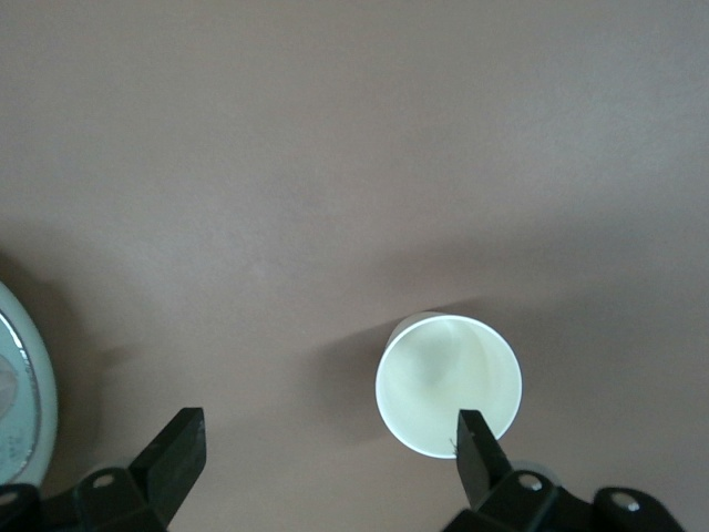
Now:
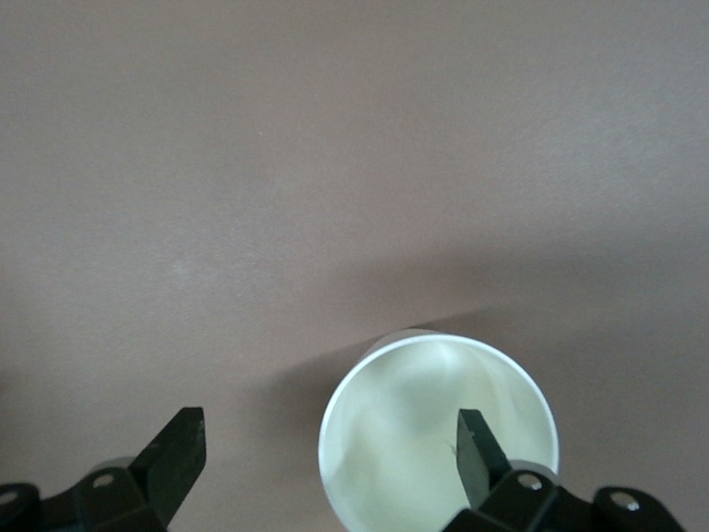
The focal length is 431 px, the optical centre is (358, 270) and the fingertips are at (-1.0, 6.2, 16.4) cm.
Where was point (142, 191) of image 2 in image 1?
[230, 213]
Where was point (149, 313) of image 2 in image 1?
[235, 302]
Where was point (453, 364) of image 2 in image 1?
[456, 336]
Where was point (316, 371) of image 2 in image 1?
[358, 343]
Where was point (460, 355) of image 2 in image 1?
[461, 330]
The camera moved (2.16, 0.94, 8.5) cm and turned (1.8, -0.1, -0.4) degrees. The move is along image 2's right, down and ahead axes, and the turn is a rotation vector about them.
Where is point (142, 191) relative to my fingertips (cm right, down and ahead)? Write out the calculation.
Same point in image 1: (230, 213)
Lens distortion: small
With the camera's turn undone = (230, 213) rotated by (-1.8, 0.1, 0.4) degrees = (232, 226)
Disparity in x = 232 - 142 = 90 px
Pixels from centre = 232 - 358 = -126 px
Depth = (focal length * move right - pixels from centre * move ahead) / disparity = (431 * 2.16 - (-126) * 8.5) / 90 = (930.96 - (-1071)) / 90 = 2001.96 / 90 = 22.2 cm
Right of the camera = (x - centre x) * depth / focal length = (142 - 358) * 22.2 / 431 = -11.1 cm
Down from the camera = (y - centre y) * depth / focal length = (191 - 270) * 22.2 / 431 = -4.1 cm
From the fingertips = (right, down, depth) - fingertips = (-11.1, -4.1, 22.2) - (-1.0, 6.2, 16.4) = (-10.1, -10.3, 5.8) cm
Is that point where the fingertips would close? no
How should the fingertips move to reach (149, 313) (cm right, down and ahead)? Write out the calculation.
Same point in image 1: (235, 302)
Lens distortion: small
With the camera's turn undone = (235, 302) rotated by (-1.8, 0.1, 0.4) degrees = (235, 315)
Disparity in x = 235 - 149 = 86 px
Pixels from centre = 235 - 358 = -123 px
Depth = (focal length * move right - pixels from centre * move ahead) / disparity = (431 * 2.16 - (-123) * 8.5) / 86 = (930.96 - (-1045.5)) / 86 = 1976.46 / 86 = 23.0 cm
Right of the camera = (x - centre x) * depth / focal length = (149 - 358) * 23.0 / 431 = -11.2 cm
Down from the camera = (y - centre y) * depth / focal length = (313 - 270) * 23.0 / 431 = 2.3 cm
From the fingertips = (right, down, depth) - fingertips = (-11.2, 2.3, 23.0) - (-1.0, 6.2, 16.4) = (-10.2, -3.9, 6.6) cm
Is that point where the fingertips would close? no
